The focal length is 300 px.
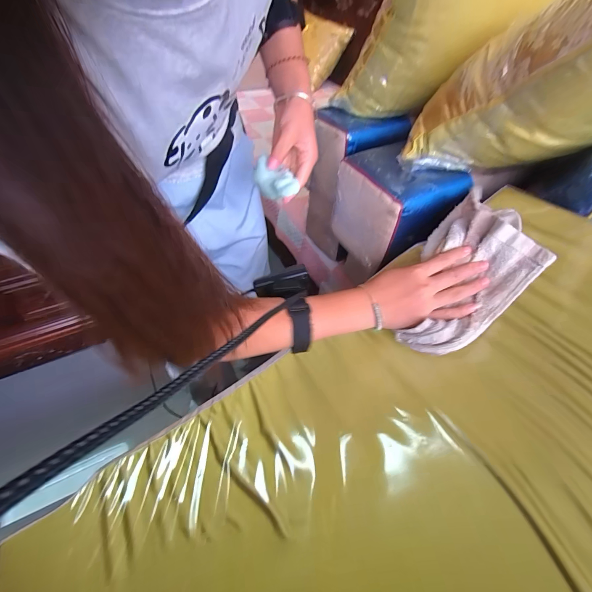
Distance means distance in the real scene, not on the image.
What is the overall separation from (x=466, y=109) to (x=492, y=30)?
138mm

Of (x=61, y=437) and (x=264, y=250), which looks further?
(x=61, y=437)

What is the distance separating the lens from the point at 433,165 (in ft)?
1.54

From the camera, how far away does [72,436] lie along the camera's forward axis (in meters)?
1.13

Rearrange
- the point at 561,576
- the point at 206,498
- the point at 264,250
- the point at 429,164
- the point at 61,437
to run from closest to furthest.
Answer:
the point at 561,576 → the point at 206,498 → the point at 429,164 → the point at 264,250 → the point at 61,437

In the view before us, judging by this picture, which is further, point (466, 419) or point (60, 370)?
point (60, 370)

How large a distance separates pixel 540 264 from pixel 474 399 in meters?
0.18

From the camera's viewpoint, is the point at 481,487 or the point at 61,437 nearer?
the point at 481,487

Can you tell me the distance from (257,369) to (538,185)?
0.52 m

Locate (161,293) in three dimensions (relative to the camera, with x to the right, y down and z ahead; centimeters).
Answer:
(-10.5, -0.2, 23.3)

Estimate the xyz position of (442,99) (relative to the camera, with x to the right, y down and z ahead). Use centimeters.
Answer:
(20.8, -27.9, 42.2)

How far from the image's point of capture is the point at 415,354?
367 mm

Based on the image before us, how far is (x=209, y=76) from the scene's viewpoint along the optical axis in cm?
21.7

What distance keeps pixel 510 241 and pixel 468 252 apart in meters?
0.04

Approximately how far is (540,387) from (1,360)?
1138mm

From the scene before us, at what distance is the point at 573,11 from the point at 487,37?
186mm

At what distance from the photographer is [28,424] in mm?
1034

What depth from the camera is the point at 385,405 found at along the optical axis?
361 millimetres

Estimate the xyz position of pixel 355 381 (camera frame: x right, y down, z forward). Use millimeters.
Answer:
(79, 113, 393)

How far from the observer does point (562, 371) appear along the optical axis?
0.29 metres

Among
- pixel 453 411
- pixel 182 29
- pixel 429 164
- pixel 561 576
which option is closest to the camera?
pixel 182 29

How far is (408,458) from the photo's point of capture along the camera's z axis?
0.33m

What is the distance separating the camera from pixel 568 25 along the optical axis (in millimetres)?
270
